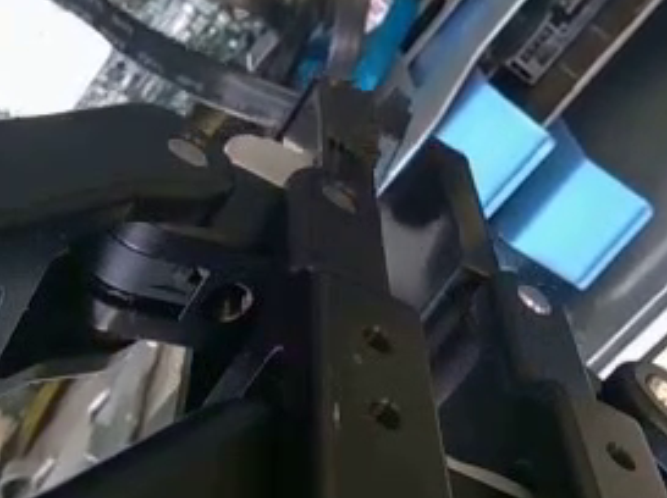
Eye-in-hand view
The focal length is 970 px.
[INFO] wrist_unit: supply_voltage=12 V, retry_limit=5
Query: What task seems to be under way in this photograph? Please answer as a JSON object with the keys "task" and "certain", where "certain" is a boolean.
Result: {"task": "using a gripper near electronic or mechanical parts", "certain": false}
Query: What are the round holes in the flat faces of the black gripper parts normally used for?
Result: Such holes are normally used to receive screws or other fasteners.
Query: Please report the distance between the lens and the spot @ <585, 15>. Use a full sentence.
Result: From where the picture was taken, the spot @ <585, 15> is about 201 millimetres away.
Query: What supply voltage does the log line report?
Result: 12 V
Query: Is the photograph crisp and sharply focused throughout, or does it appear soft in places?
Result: The photograph appears somewhat soft and blurry in places.
